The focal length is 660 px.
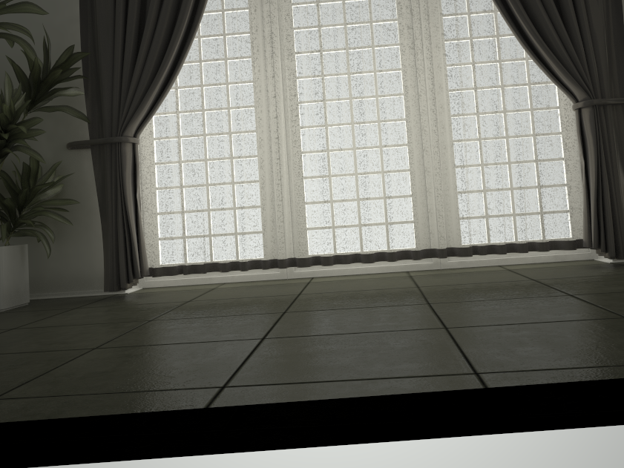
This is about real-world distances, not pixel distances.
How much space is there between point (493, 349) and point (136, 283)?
271 centimetres

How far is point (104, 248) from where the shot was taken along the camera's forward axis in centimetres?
403

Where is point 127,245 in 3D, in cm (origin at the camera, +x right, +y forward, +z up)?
(-106, 382, -7)

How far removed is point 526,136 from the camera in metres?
3.95

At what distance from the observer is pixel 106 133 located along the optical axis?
391cm

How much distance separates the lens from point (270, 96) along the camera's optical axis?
13.2 ft

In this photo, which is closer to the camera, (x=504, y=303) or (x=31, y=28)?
(x=504, y=303)

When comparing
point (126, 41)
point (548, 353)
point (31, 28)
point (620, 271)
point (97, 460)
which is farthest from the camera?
point (31, 28)

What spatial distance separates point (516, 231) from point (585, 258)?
610 millimetres

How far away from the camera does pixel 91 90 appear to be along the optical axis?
3.99m

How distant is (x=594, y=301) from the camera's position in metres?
2.54

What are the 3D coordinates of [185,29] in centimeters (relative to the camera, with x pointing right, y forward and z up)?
(-76, 385, 123)

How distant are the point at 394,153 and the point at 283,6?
1.15m

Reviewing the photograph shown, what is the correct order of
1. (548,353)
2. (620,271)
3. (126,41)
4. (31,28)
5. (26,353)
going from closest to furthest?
(548,353) < (26,353) < (620,271) < (126,41) < (31,28)

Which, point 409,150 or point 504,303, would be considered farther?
point 409,150

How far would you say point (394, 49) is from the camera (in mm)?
3982

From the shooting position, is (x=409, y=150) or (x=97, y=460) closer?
(x=97, y=460)

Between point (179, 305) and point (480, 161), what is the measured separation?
1940 millimetres

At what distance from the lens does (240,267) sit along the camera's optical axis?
4.03 meters

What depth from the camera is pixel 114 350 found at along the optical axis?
7.41 ft

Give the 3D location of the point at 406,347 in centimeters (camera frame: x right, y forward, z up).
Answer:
(28, 196, -33)

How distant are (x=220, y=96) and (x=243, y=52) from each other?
0.33 metres

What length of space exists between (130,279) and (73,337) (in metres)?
1.25
